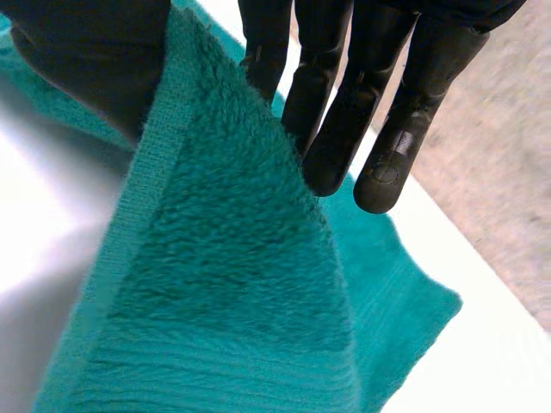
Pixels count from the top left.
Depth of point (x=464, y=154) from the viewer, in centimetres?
58.4 centimetres
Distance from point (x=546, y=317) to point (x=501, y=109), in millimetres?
359 millimetres
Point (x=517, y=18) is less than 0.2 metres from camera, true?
No
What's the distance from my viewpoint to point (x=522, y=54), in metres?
0.512 metres
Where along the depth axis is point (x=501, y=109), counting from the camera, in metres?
0.541 metres
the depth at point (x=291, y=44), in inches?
26.4 inches
